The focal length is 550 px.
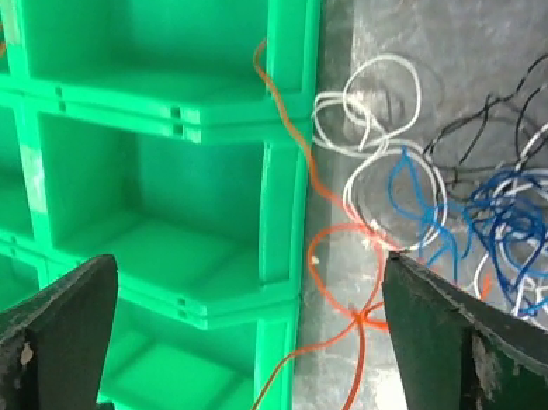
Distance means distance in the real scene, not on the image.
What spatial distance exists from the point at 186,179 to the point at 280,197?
106mm

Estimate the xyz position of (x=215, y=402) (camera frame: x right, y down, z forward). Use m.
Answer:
(-0.045, 0.153, 0.424)

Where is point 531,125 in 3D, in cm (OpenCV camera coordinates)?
(13.4, -4.1, 28.9)

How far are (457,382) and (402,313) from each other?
0.036 m

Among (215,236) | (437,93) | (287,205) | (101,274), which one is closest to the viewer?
(101,274)

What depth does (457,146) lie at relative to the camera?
31.1cm

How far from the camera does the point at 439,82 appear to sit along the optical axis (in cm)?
30.3

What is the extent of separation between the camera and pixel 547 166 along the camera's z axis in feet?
0.960

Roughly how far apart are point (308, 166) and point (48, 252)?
196 mm

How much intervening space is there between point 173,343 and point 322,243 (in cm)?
18.3

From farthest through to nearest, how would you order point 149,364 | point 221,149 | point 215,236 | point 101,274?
1. point 149,364
2. point 215,236
3. point 221,149
4. point 101,274

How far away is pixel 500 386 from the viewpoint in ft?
0.269

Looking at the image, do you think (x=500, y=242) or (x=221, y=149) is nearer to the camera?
(x=500, y=242)

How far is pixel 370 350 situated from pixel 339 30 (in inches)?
8.49

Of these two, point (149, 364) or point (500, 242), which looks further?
point (149, 364)

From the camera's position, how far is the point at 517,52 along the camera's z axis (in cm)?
28.0

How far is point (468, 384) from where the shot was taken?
0.307 ft

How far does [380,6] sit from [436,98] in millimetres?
60

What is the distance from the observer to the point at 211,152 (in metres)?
0.390

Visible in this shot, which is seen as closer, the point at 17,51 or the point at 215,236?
the point at 17,51

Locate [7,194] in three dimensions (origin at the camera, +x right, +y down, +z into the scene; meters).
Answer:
(-0.231, -0.009, 0.466)

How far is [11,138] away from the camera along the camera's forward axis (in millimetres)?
489

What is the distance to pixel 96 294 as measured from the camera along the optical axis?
12.9 cm
